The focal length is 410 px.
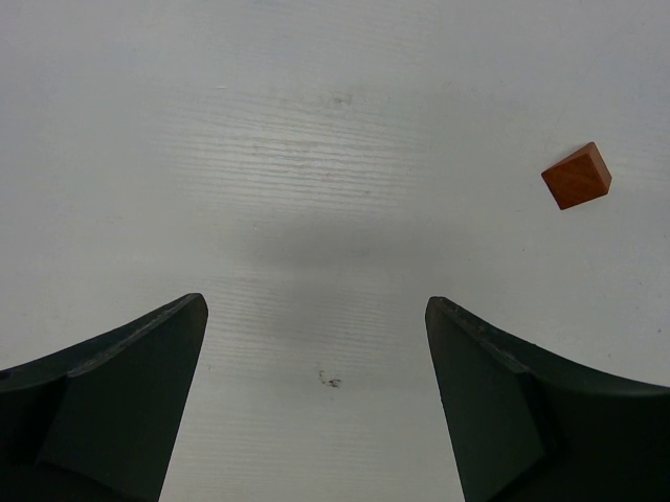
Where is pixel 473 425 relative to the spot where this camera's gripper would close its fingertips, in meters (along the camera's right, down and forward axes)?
(0.042, 0.026, -0.046)

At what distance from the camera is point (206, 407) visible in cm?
27.7

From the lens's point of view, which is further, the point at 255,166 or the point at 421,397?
the point at 421,397

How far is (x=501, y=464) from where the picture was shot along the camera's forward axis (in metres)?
0.086

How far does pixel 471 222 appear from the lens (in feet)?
0.885

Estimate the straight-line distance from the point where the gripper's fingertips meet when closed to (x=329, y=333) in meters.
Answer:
0.130

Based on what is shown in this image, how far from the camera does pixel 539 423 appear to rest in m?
0.071

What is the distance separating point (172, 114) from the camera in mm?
252

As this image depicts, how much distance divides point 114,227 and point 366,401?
0.665 ft

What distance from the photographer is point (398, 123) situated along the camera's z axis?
10.22 inches

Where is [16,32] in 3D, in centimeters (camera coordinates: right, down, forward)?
(-18.8, -13.4, 24.2)

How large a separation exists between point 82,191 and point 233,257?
0.103 meters

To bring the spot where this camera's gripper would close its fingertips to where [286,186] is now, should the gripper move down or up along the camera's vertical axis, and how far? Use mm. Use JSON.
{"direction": "up", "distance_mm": 62}

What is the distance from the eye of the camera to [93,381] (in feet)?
0.266

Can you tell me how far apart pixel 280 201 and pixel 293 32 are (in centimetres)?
10.3

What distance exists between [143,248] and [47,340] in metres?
0.090

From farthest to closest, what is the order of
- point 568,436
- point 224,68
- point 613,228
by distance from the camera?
point 613,228 → point 224,68 → point 568,436

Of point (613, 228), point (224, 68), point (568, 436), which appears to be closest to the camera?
point (568, 436)

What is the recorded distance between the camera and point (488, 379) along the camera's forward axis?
9.3cm

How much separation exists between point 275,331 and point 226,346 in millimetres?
35

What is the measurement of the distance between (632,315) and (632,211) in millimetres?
72

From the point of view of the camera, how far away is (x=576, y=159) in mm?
252

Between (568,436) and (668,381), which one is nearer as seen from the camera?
(568,436)

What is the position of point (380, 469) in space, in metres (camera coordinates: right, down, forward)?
(0.035, 0.150, 0.289)

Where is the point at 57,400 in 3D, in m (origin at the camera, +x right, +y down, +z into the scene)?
(-0.048, 0.025, 0.071)

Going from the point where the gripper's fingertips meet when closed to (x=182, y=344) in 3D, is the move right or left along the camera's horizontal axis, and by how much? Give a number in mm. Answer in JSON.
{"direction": "left", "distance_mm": 41}

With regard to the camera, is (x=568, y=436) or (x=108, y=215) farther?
(x=108, y=215)
